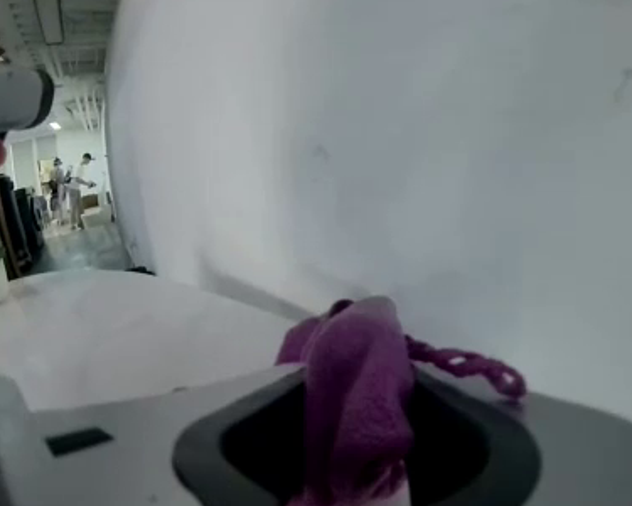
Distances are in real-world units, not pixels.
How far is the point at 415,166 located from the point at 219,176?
0.24 m

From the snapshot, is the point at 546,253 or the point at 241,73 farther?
the point at 241,73

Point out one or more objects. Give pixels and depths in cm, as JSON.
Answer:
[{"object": "cloth", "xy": [353, 407], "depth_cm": 7.7}]

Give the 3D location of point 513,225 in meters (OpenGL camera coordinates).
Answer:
(0.083, 0.011, -0.088)

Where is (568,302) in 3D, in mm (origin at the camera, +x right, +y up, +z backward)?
(107, -24, -77)

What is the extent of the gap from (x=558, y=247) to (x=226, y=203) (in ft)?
0.97

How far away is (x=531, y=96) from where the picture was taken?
6.6cm

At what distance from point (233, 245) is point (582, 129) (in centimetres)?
31.6

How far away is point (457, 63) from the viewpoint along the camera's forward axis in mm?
83

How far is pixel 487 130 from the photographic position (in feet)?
0.28

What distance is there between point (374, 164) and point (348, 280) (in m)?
0.08

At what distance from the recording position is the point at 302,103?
0.16 metres

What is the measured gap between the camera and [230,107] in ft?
0.76

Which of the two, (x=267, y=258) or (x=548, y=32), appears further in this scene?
(x=267, y=258)

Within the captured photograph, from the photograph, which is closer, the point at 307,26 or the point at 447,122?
the point at 447,122

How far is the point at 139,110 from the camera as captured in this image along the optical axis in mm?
646

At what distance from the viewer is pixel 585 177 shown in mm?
61

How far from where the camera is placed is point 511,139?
7.8 cm
